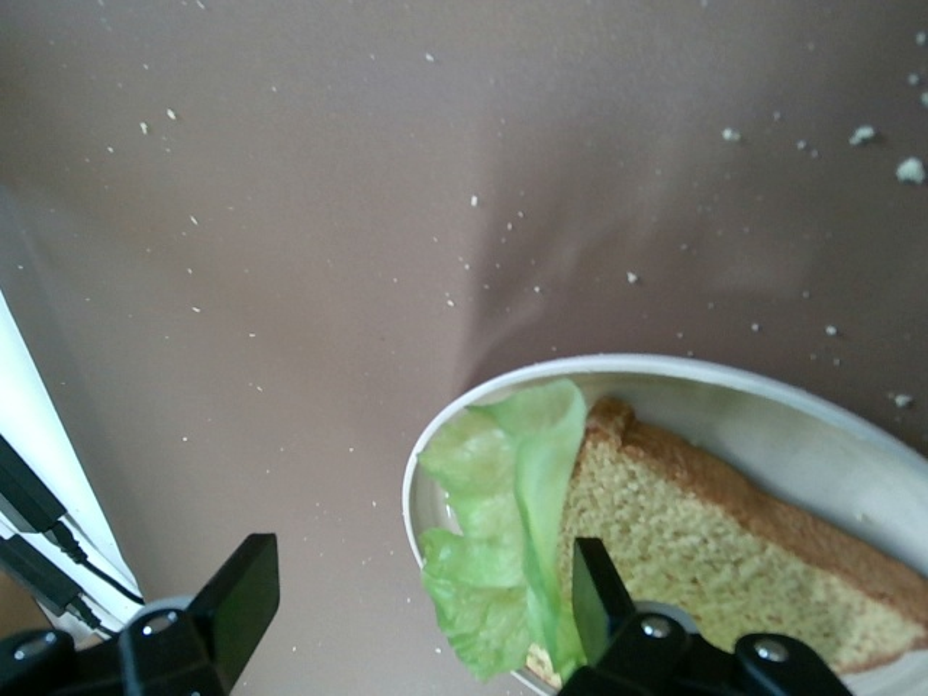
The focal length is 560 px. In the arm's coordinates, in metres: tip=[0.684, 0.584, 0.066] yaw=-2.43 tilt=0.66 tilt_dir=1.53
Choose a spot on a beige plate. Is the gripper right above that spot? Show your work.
Beige plate: at (754, 413)
Going straight down, the gripper lands at: (466, 500)
Offset right in the picture ~ 0.074 m
Offset up in the picture ~ 0.039 m
Picture right, in the arm's axes = (cos(yaw), sin(yaw)) = (cos(-2.43), sin(-2.43)) = (-0.757, -0.653)
Picture up, in the arm's axes = (-sin(yaw), cos(yaw)) = (0.653, -0.757)
Move = offset right * picture right + offset up * picture up = 0.074 * (-0.757, -0.653) + 0.039 * (0.653, -0.757) = (-0.031, -0.078) m
New position = tip + move = (0.684, 0.584) + (-0.031, -0.078) = (0.653, 0.506) m
Length of the move = sqrt((-0.031)**2 + (-0.078)**2) = 0.084 m
Lined up (within 0.02 m)? 0.084 >= 0.02, so no
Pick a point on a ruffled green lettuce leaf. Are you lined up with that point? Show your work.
Ruffled green lettuce leaf: at (500, 551)
Going straight down, the gripper lands at: (466, 500)
Offset right in the picture ~ 0.014 m
Offset up in the picture ~ -0.013 m
Picture right, in the arm's axes = (cos(yaw), sin(yaw)) = (cos(-2.43), sin(-2.43)) = (-0.757, -0.653)
Picture up, in the arm's axes = (-sin(yaw), cos(yaw)) = (0.653, -0.757)
Move = offset right * picture right + offset up * picture up = 0.014 * (-0.757, -0.653) + (-0.013) * (0.653, -0.757) = (-0.019, 0.001) m
New position = tip + move = (0.684, 0.584) + (-0.019, 0.001) = (0.665, 0.585) m
Length of the move = sqrt((-0.019)**2 + 0.001**2) = 0.019 m
Lined up (within 0.02 m)? 0.019 < 0.02, so yes
